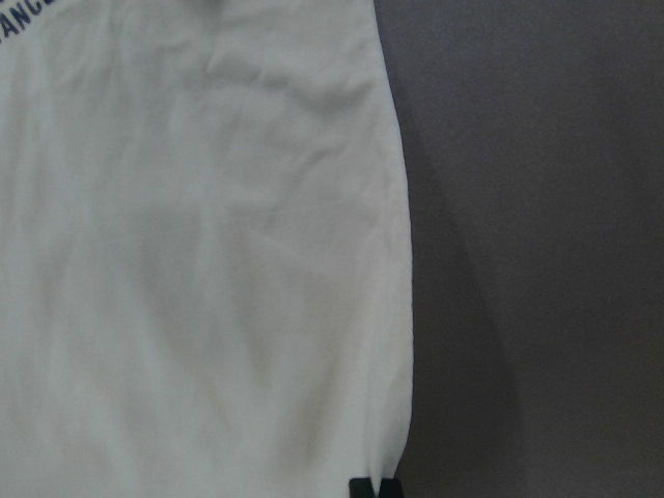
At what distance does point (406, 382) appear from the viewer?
0.509 ft

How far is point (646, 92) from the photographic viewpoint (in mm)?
174

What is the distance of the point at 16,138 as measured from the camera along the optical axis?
0.193 meters

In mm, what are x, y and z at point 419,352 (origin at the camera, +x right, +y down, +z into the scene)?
(32, 39, 179)

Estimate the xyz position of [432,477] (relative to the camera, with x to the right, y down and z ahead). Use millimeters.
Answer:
(36, 85, 177)

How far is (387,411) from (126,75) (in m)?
0.161

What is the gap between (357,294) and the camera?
181mm

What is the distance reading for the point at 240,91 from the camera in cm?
18.7

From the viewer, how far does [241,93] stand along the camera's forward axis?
18.7 centimetres

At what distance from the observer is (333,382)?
180 millimetres

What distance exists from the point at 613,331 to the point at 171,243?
167mm

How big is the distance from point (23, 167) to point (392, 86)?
5.91 inches

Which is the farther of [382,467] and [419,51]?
[419,51]

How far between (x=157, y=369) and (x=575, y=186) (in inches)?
6.73

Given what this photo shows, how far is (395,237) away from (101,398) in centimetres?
13.0

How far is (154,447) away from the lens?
18.2 centimetres

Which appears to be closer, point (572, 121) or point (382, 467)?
point (382, 467)

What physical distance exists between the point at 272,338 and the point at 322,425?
0.037 meters

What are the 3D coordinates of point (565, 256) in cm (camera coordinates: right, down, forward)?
(8.5, 0.3, 17.5)

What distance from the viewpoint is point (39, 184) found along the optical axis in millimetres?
191
